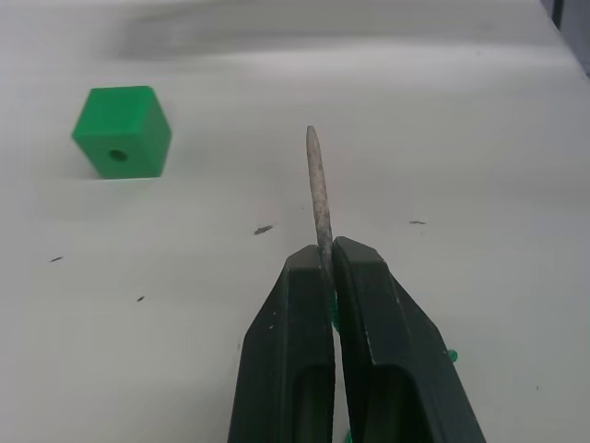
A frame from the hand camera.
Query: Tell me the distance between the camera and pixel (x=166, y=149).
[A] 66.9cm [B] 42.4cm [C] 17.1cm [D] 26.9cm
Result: C
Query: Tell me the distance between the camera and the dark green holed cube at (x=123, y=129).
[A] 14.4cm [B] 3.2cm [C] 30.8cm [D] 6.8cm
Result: A
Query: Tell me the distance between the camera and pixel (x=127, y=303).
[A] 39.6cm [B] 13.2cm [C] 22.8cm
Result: B
